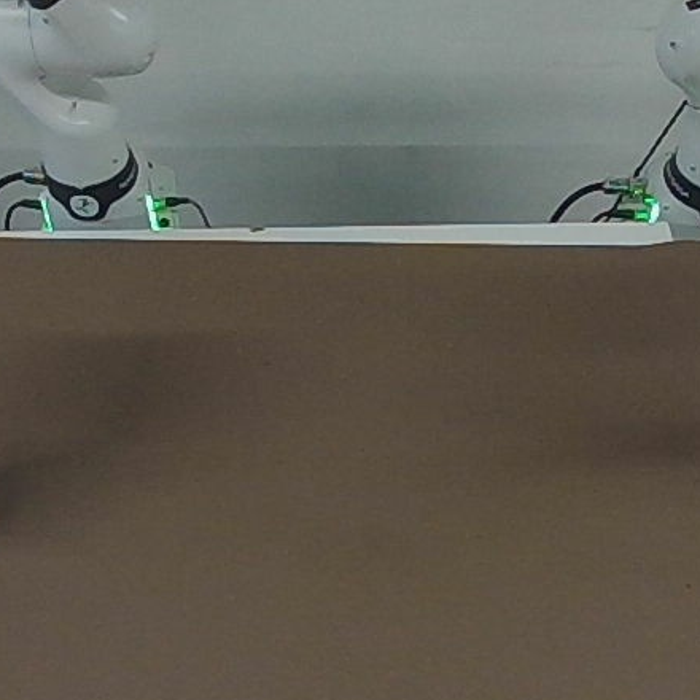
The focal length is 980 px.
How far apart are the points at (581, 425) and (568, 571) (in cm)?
18.3
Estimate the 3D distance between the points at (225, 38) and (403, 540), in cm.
109.3
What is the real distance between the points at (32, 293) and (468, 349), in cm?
52.9
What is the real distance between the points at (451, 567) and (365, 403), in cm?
22.4
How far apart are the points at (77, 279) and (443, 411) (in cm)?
48.3
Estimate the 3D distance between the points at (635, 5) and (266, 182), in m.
0.757
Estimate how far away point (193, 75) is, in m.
1.746
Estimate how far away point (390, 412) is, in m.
1.088
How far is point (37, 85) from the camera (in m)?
1.153
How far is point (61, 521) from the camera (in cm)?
100.0
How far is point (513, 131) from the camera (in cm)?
186.6
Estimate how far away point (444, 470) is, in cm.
104.4
